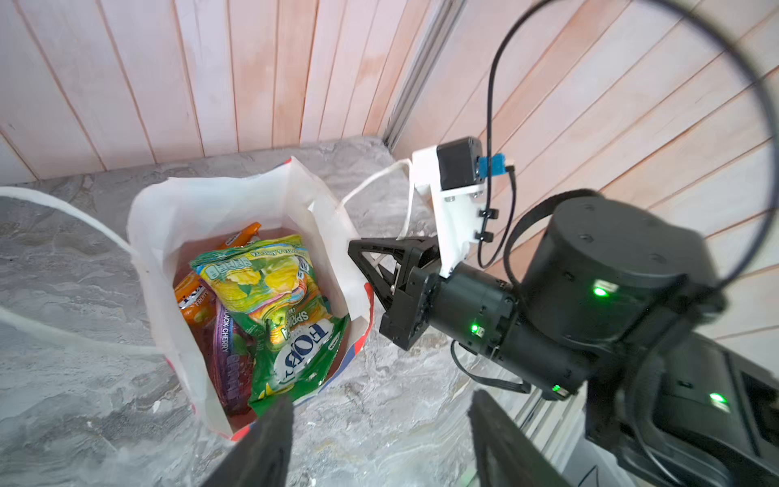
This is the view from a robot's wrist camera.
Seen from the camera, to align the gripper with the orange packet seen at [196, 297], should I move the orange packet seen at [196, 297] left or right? right
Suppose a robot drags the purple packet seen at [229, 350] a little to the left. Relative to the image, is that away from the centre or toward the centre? away from the centre
